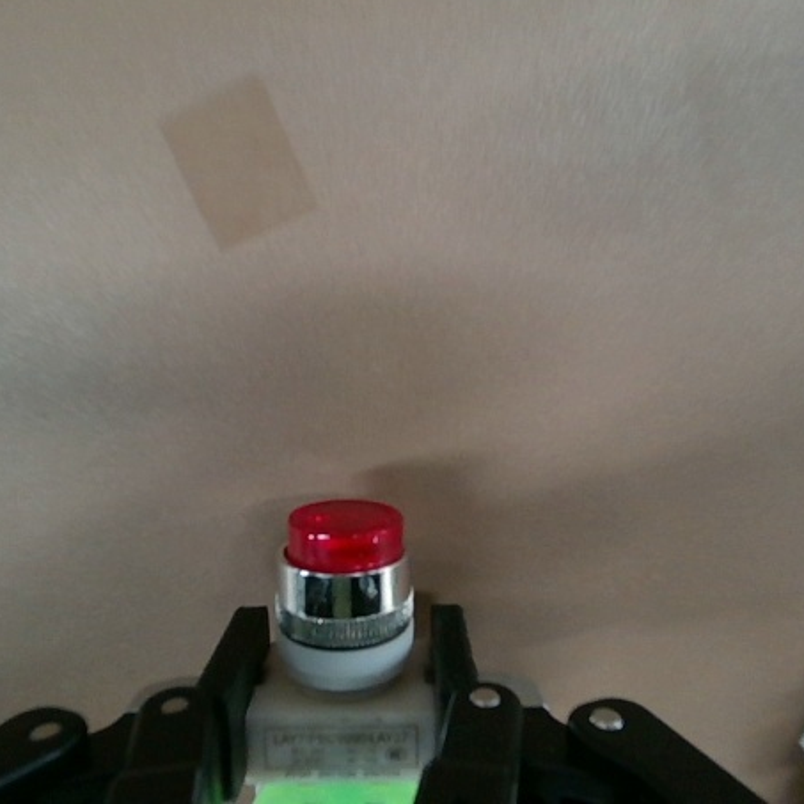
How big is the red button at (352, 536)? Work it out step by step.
Actual size ≈ 2.2 cm
Edge pixels: (290, 536), (402, 536)
Apparent size = 402 − 290 = 112 px
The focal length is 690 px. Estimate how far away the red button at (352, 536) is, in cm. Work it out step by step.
Depth = focal length × actual size / apparent size = 690 × 2.2 / 112 = 13.6 cm
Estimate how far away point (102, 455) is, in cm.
15.6
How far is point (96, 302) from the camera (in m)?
0.148
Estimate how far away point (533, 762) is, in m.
0.107
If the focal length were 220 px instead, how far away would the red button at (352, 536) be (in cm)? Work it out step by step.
Depth = focal length × actual size / apparent size = 220 × 2.2 / 112 = 4.3 cm
